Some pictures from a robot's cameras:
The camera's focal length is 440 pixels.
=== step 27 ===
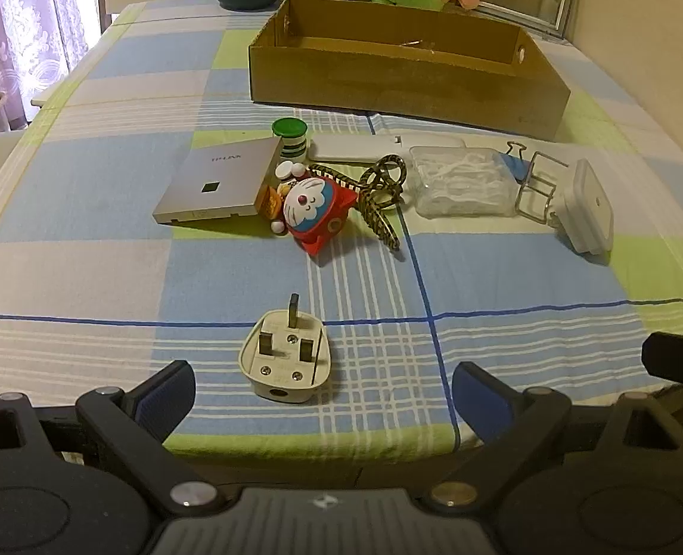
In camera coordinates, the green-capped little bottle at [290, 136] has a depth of 35 centimeters.
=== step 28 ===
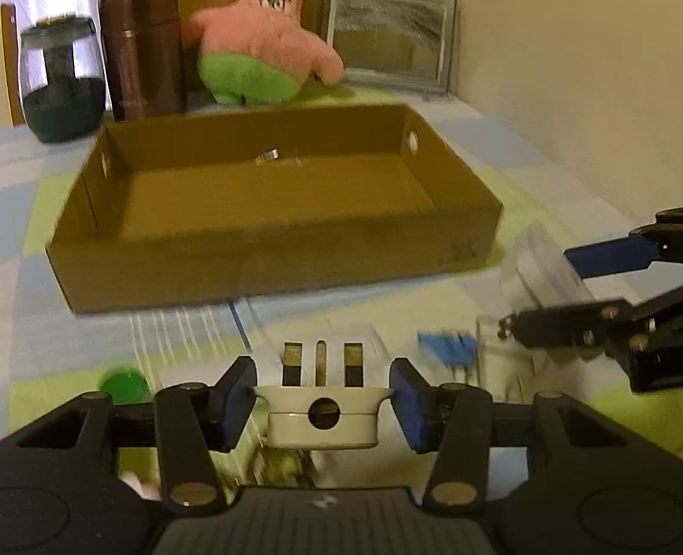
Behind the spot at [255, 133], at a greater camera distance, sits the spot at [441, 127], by 14 centimeters.
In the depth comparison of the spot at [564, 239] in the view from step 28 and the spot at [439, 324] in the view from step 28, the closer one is the spot at [439, 324] in the view from step 28.
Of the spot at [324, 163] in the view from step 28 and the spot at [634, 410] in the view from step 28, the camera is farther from the spot at [324, 163] in the view from step 28.
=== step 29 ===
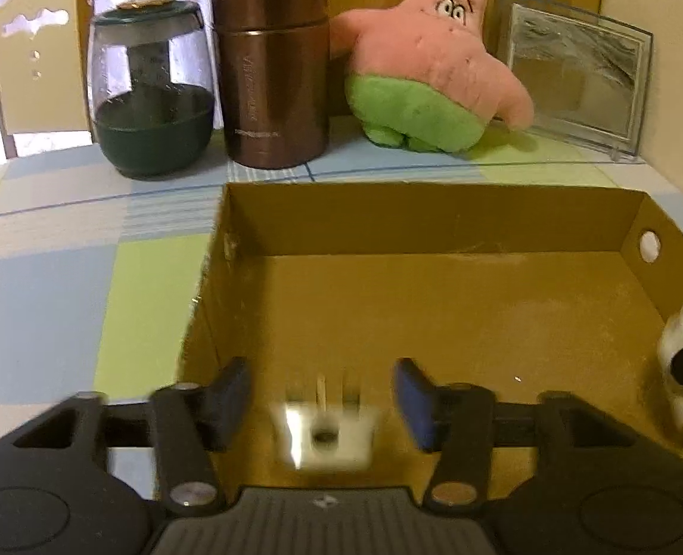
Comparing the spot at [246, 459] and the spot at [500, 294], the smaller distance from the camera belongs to the spot at [246, 459].
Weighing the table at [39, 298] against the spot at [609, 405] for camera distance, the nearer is the spot at [609, 405].
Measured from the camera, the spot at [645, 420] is 22 centimeters away.
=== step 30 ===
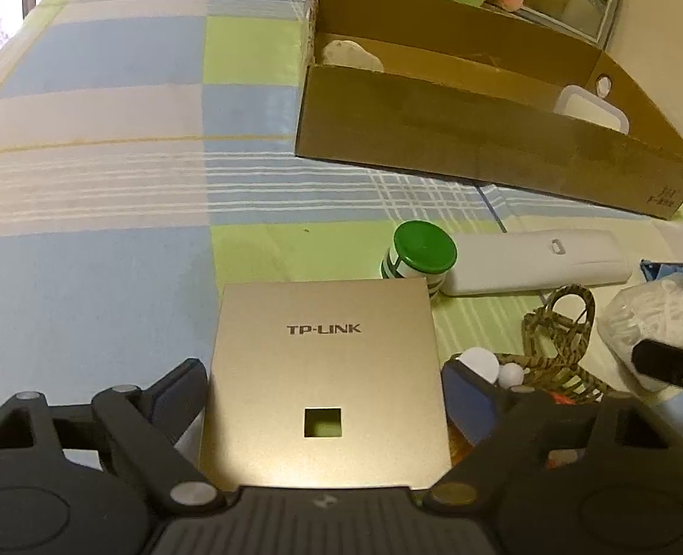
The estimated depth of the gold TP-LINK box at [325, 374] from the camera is 15 centimeters.
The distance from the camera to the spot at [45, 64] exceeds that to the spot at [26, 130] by 5 centimeters.
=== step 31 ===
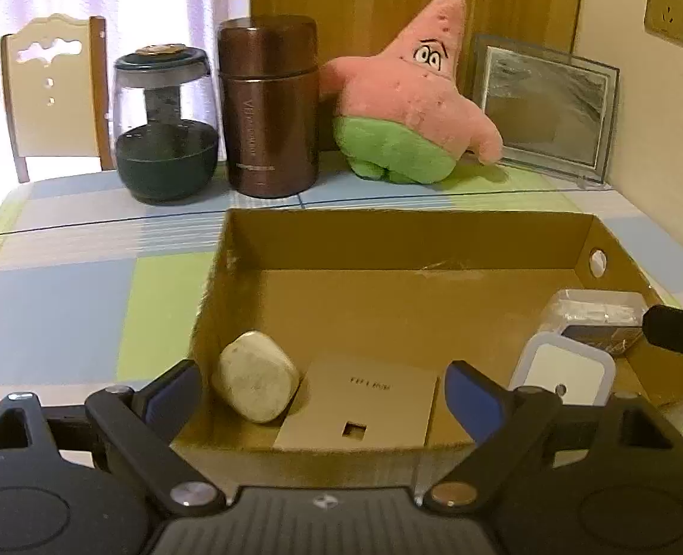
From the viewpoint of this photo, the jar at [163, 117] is 42 centimeters away.
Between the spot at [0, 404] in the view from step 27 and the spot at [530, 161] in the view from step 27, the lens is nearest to the spot at [0, 404] in the view from step 27.
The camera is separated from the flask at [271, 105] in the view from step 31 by 43 centimeters.
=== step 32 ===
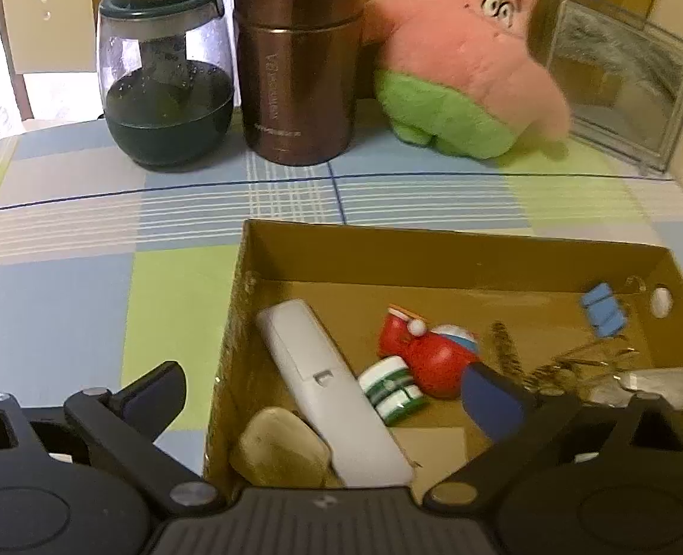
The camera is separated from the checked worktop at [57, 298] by 29 centimeters.
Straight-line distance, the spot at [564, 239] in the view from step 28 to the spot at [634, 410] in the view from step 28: 20 centimeters.
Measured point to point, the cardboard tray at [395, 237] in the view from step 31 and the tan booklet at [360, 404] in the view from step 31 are 15 centimeters apart.
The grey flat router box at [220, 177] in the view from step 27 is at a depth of 32 centimeters.
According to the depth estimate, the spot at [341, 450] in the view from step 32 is 23 centimeters from the camera.
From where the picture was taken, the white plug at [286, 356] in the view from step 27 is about 24 centimeters away.
